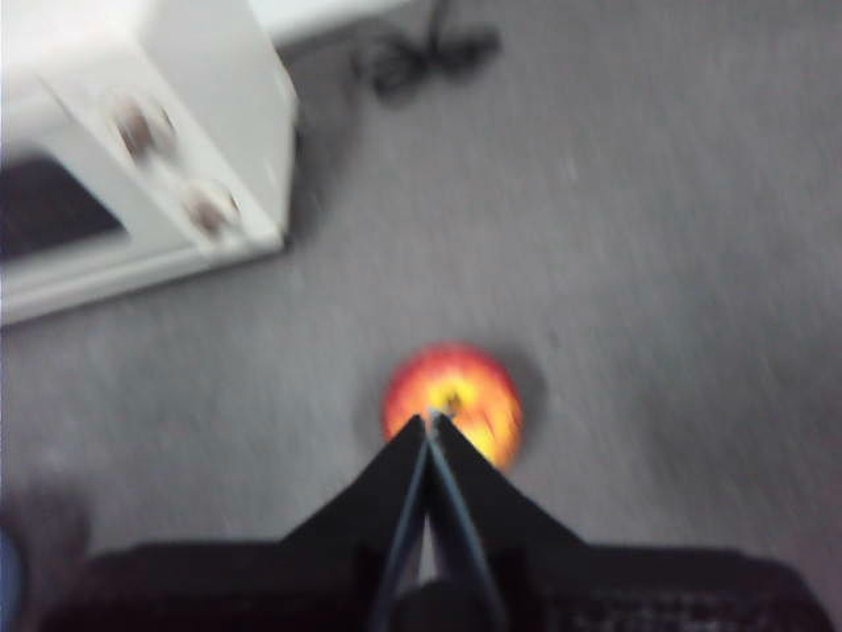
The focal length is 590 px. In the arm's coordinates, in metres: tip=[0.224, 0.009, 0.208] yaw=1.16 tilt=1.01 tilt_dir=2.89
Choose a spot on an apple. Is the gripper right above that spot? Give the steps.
Apple: at (451, 378)
Spot straight below the gripper: (525, 600)
Gap right in the image ≈ -0.021 m
Gap up in the image ≈ 0.089 m
Image right, in the arm's axes = (cos(yaw), sin(yaw)) = (cos(1.16), sin(1.16)) = (0.399, 0.917)
Image up, in the arm's axes = (-sin(yaw), cos(yaw)) = (-0.917, 0.399)
Move = gap right × image right + gap up × image up = -0.021 × (0.399, 0.917) + 0.089 × (-0.917, 0.399) = (-0.090, 0.016) m
New position = tip + move = (0.224, 0.009) + (-0.090, 0.016) = (0.134, 0.025) m
Length of the move = √((-0.090)² + 0.016²) = 0.091 m
Lined up (within 0.02 m)? 0.091 ≥ 0.02, so no
